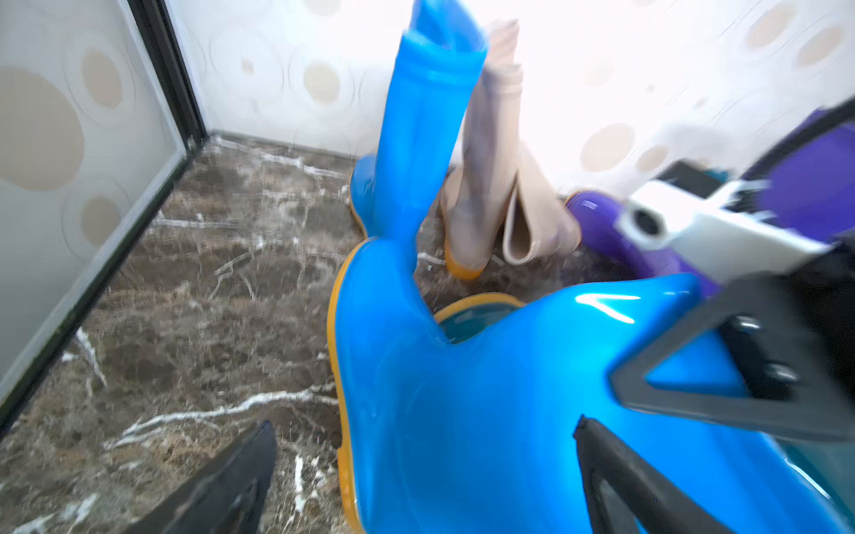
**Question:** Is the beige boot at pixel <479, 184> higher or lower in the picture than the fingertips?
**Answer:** higher

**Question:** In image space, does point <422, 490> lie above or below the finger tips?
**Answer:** below

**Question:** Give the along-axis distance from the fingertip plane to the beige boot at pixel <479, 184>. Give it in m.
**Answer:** approximately 0.266 meters

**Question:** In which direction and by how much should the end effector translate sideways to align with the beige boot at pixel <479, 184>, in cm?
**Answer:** 6.0 centimeters to the right

